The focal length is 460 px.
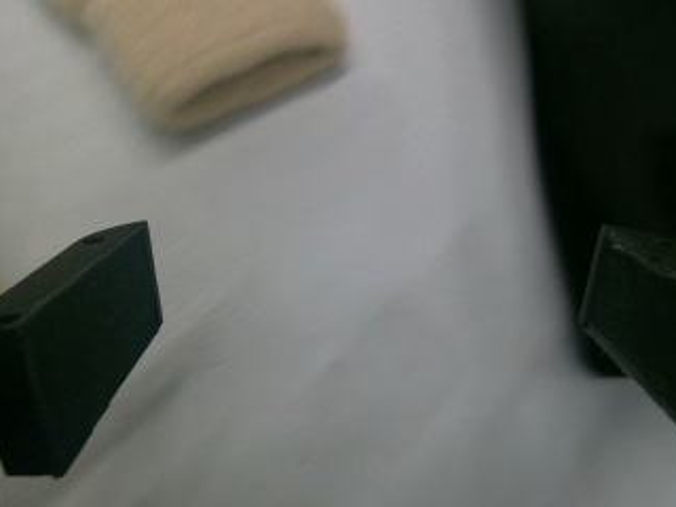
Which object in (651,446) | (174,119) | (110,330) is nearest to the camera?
(110,330)

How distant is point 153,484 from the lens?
10.5 centimetres

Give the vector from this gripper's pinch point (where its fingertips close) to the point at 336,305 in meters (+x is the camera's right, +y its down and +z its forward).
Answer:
(-0.011, 0.012, 0.015)

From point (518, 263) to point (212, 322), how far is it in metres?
0.090

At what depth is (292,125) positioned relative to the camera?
0.495 ft

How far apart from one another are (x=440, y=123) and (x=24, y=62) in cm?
14.2

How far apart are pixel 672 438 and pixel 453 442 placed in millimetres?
58

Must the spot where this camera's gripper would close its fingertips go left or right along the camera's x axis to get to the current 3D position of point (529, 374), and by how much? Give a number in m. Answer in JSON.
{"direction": "right", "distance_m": 0.040}

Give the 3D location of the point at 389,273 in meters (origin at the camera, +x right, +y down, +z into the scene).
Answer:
(0.015, 0.006, 0.131)

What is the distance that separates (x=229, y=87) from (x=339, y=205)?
0.051m

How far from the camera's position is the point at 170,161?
142 mm

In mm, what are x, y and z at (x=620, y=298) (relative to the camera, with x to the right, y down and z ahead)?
(46, 7, 74)

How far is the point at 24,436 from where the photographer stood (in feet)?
0.201

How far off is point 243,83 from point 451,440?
4.74 inches

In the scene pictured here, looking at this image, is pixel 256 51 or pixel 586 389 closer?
pixel 586 389

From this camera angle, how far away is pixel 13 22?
16.0 centimetres

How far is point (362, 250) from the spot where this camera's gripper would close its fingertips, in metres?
0.023

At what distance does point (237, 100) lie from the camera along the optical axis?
14.7 cm

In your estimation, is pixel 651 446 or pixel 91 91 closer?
pixel 651 446

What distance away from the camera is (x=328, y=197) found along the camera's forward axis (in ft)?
0.462

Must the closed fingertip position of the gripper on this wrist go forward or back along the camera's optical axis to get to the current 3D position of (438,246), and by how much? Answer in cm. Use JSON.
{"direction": "forward", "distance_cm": 2.5}

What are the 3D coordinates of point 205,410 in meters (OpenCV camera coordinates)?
(-0.032, 0.039, 0.113)

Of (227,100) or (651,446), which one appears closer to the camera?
(651,446)

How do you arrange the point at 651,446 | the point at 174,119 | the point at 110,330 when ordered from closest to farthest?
the point at 110,330 → the point at 651,446 → the point at 174,119

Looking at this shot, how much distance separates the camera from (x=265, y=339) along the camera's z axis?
0.121m

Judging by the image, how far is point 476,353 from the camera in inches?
4.85

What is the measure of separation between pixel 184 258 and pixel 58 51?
0.092 metres
